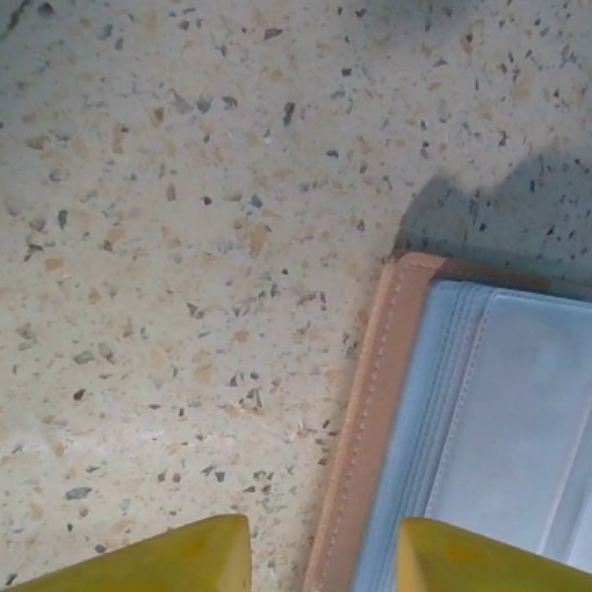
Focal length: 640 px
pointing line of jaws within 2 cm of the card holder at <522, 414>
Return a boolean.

False

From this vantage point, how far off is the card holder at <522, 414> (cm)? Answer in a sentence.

I'd say 16.1 cm.

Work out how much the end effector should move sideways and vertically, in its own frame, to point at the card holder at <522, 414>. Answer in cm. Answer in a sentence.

It's 5.0 cm right and 2.3 cm down.

